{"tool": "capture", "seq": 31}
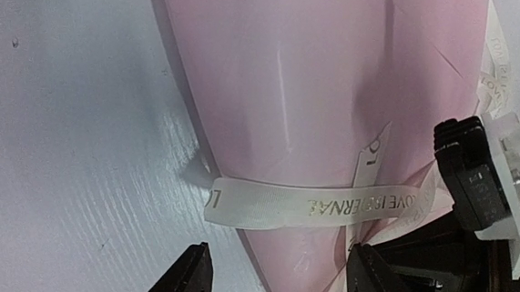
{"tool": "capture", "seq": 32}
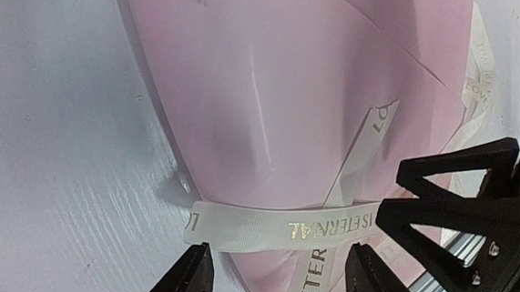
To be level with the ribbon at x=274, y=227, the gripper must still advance 4.2 centimetres.
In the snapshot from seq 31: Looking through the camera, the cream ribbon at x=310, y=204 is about 15.2 centimetres away.
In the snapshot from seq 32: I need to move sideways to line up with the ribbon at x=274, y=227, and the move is 0.5 centimetres left.
